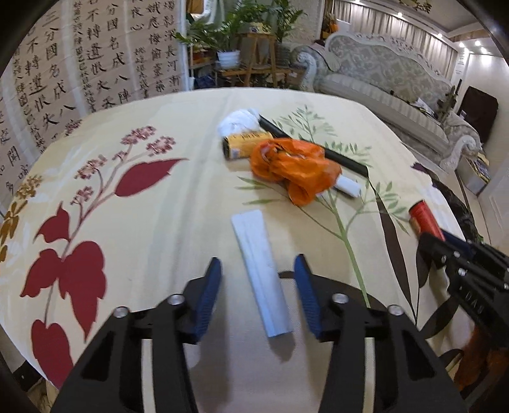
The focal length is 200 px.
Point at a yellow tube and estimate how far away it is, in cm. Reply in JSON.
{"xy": [247, 145], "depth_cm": 18.3}
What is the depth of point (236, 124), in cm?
19.5
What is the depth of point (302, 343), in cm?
9.8
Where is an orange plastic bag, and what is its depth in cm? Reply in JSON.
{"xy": [293, 165], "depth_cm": 12.7}
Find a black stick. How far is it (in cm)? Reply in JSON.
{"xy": [345, 162], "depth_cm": 19.9}
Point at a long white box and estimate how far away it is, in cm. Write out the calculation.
Position in the image: (261, 273)
Endpoints: (248, 277), (276, 270)
Span in pixels = sqrt((276 - 248)**2 + (277 - 270)**2) = 29 px
Physical span ~ 1.8 cm
Depth = focal length * physical span / span in pixels = 200 * 1.8 / 29 = 12.4 cm
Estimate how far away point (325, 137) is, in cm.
24.3
